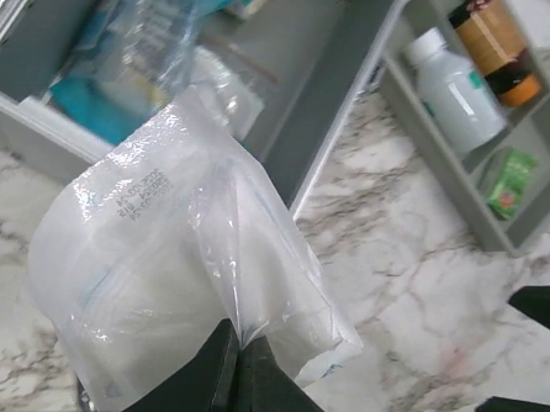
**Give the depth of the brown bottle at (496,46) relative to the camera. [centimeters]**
The camera is 39.8 centimeters from the brown bottle at (496,46).

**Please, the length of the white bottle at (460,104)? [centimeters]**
I'd say 9.8 centimeters.

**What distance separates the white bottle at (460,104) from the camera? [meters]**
Its depth is about 0.385 meters.

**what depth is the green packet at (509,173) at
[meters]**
Somewhere near 0.426 meters.

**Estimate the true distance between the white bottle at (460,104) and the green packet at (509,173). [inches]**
Approximately 3.4 inches.

